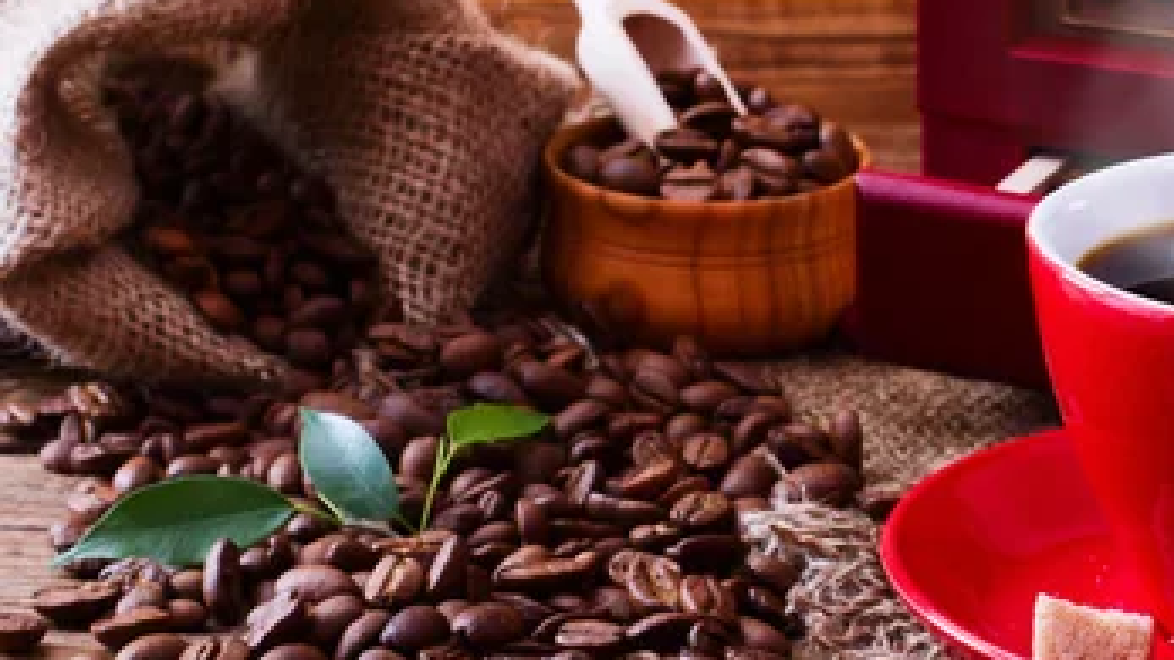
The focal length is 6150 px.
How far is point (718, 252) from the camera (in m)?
1.172
